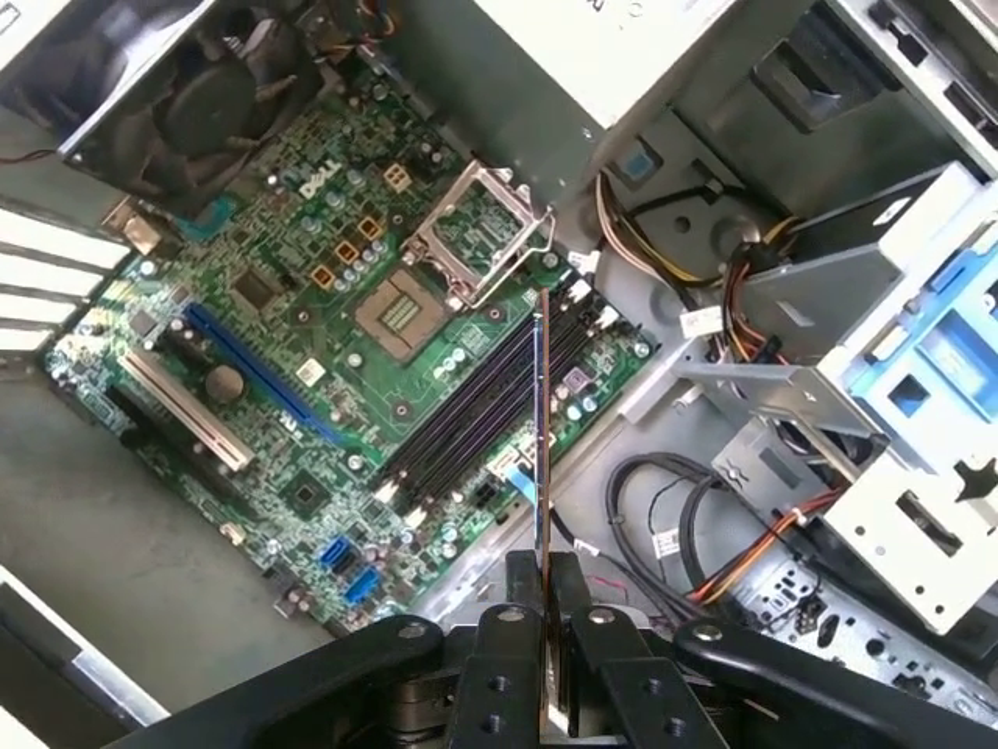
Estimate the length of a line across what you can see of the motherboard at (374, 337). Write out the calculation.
Physical size ≈ 24.9 cm
Endpoints: (200, 510), (521, 192)
Apparent size = sqrt((521 - 200)^2 + (510 - 192)^2) = 452 px
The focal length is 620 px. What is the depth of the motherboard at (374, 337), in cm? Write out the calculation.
Distance = focal length * physical size / apparent size = 620 * 24.9 / 452 = 34.2 cm
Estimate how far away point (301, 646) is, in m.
0.325
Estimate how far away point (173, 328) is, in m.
0.329
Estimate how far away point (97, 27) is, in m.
0.197
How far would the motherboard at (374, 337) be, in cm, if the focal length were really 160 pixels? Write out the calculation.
Distance = focal length * physical size / apparent size = 160 * 24.9 / 452 = 8.8 cm
